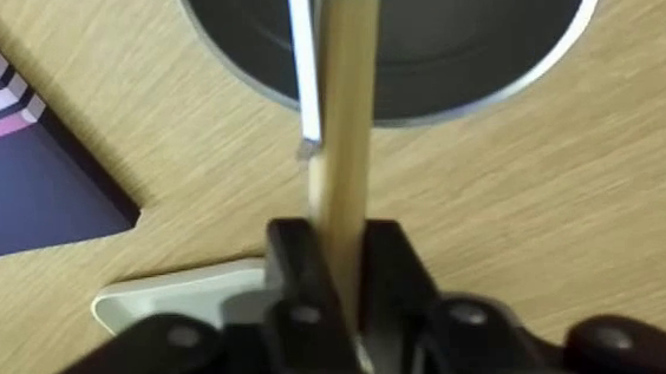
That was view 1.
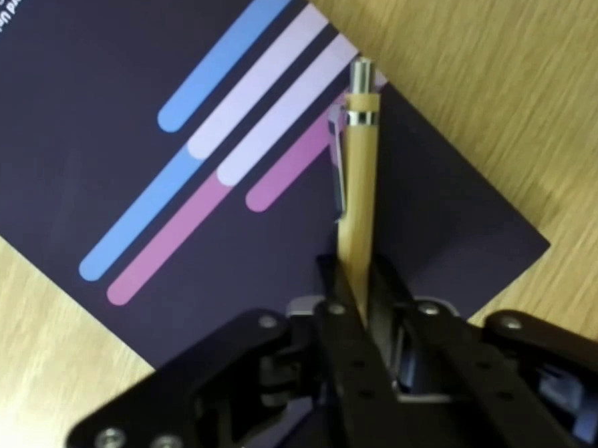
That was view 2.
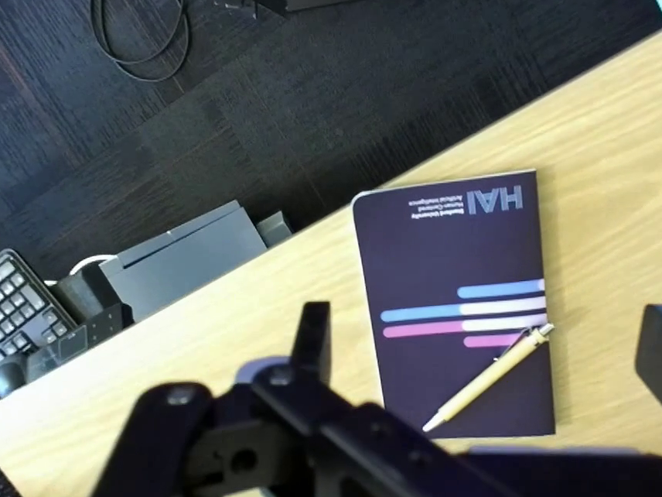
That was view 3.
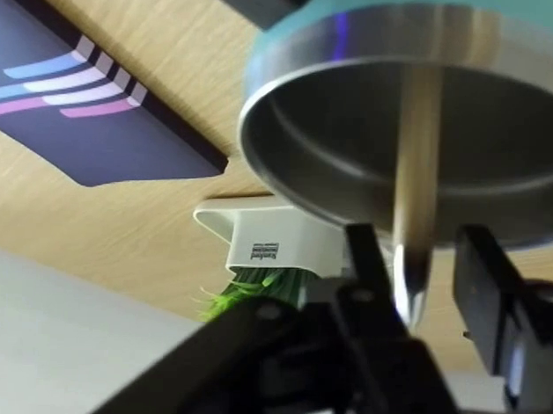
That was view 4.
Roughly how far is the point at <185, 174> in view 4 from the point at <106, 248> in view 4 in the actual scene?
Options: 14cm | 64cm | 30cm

30cm

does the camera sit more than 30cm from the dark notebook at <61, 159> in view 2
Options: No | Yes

No

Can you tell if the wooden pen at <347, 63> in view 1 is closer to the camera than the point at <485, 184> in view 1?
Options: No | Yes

Yes

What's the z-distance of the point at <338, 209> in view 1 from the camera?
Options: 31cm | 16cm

16cm

